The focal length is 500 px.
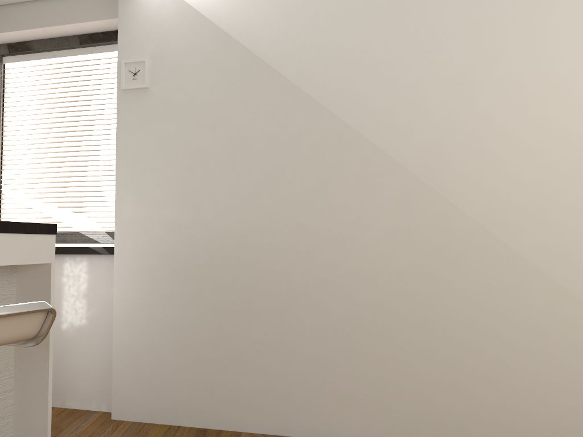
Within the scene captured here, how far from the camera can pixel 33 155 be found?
11233 mm

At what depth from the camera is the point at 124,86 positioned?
3.04 m

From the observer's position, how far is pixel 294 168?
9.10 feet

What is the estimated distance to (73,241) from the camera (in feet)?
11.2

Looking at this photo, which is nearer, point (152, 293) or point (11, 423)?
point (11, 423)

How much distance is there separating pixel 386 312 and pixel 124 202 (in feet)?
5.42

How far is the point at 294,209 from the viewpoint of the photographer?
2.76m

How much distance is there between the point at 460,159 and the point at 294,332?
4.12ft

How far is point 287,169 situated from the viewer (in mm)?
2784

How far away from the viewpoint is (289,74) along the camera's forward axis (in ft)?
9.22

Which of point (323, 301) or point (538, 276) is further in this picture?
point (323, 301)

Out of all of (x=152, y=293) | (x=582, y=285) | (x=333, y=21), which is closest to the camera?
(x=582, y=285)

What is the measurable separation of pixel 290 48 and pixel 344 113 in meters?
0.49

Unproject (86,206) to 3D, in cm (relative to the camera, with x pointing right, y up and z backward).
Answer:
(-140, 8, -343)

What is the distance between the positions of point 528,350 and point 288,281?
124 cm

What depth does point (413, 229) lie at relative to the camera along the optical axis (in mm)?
2601

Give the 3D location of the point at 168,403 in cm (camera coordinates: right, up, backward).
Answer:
(-70, -106, -289)

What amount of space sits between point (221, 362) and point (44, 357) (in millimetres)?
900

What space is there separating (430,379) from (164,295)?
1532 millimetres

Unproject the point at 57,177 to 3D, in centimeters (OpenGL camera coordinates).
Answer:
(-163, 29, -351)

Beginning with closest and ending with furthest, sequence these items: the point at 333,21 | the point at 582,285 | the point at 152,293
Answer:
the point at 582,285
the point at 333,21
the point at 152,293

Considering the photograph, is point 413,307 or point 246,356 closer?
point 413,307

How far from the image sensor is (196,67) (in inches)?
116
